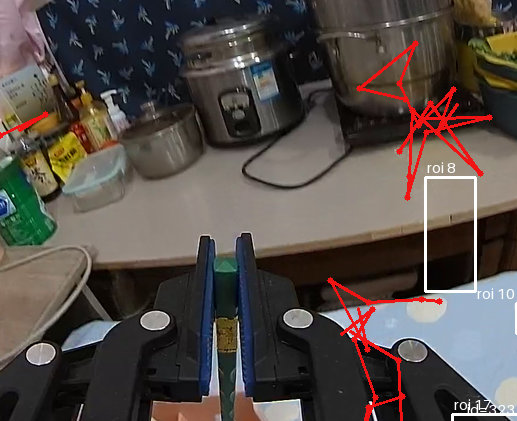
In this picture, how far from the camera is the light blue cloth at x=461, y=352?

Approx. 0.325 m

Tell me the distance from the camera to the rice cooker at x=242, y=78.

Approx. 0.692 m

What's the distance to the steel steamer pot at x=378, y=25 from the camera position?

Approx. 0.509 m

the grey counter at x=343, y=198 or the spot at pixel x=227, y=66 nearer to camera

The grey counter at x=343, y=198

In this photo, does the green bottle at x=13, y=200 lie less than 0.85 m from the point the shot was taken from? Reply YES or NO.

YES

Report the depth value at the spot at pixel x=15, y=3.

Approx. 0.762 m

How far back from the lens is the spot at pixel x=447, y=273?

Approx. 0.759 m

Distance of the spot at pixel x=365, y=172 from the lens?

Approx. 0.596 m

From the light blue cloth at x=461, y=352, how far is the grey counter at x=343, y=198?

Approx. 0.300 m

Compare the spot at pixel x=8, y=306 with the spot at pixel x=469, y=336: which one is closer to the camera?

The spot at pixel x=469, y=336

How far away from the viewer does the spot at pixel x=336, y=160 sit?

Approx. 0.637 m

